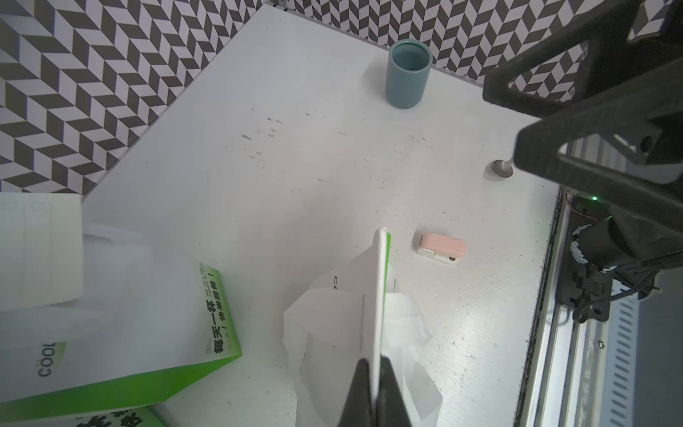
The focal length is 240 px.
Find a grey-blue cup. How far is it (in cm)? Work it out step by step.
Pixel: (409, 66)
Edges: (386, 71), (428, 77)
Apparent size = √((428 − 386)² + (77 − 71)²) = 42 px
Real size ≈ 7.1 cm
Distance = focal length × real size / apparent size = 240 × 7.1 / 42 = 40.6 cm
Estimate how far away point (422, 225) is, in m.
0.383
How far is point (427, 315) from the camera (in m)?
0.340
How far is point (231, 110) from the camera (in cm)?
44.5
